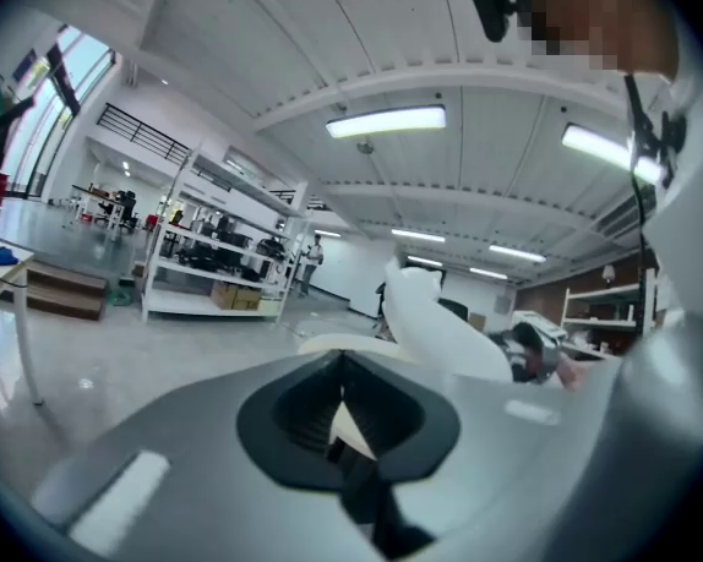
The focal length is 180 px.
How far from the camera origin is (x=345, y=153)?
7.831 feet

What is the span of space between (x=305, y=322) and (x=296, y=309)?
71.4cm

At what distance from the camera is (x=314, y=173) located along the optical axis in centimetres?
319.5

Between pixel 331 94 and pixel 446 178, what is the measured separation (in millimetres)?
1962

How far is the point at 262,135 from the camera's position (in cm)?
205.0

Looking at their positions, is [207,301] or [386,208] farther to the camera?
[386,208]

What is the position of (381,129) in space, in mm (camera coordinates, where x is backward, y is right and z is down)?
(-1340, 299, -1381)

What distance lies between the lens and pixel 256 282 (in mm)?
2502

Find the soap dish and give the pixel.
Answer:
[436, 321]

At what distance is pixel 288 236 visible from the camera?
2.826m

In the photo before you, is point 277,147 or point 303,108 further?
point 277,147

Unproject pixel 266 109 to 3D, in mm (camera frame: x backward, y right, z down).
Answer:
(-1648, -1112, -2253)

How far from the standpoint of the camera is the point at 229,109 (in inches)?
59.18

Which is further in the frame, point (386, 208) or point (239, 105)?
point (386, 208)

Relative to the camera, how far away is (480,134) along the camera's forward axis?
134.2cm

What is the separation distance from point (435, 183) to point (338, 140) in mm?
1627

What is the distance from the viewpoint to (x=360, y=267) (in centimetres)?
574.7

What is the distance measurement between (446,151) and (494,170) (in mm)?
703
